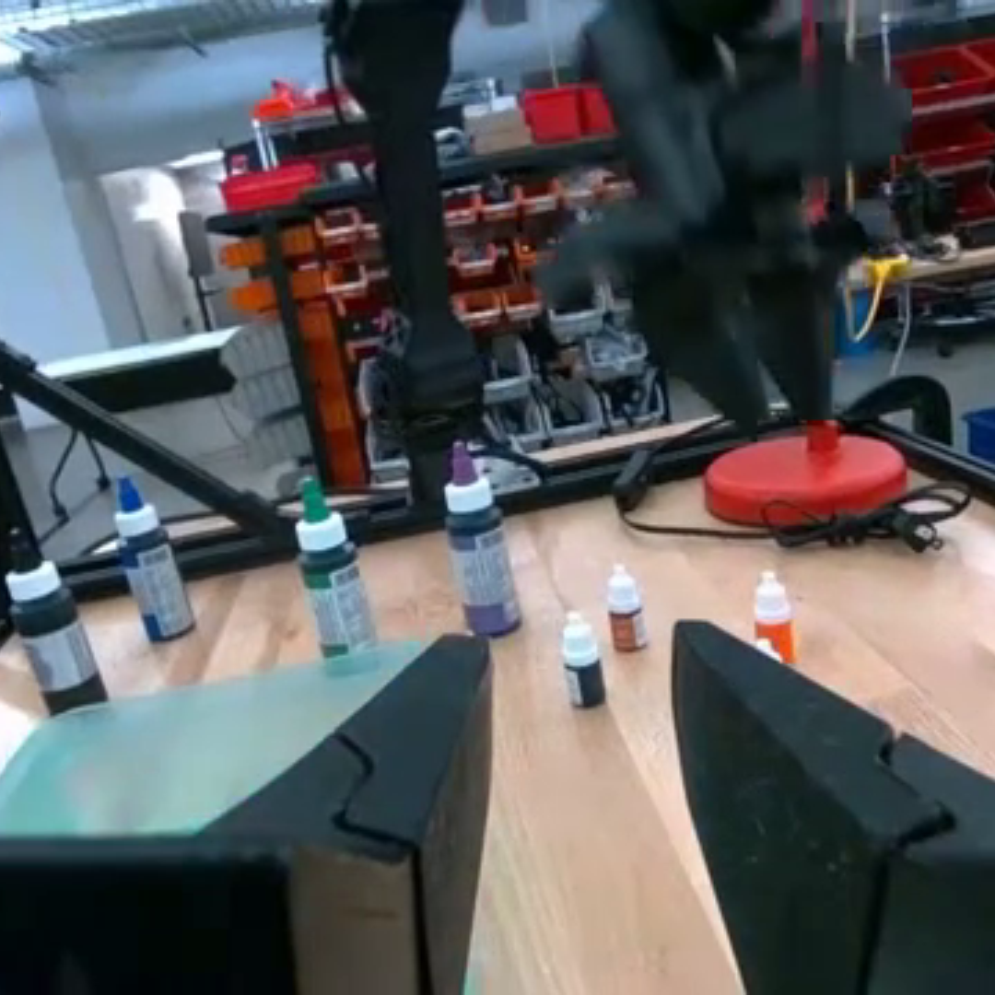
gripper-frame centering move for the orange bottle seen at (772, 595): Right by 129 mm, down by 149 mm.
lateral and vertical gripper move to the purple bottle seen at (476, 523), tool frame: Left by 24 mm, down by 144 mm.
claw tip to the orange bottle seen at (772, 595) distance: 371 mm.
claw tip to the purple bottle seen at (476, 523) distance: 426 mm.
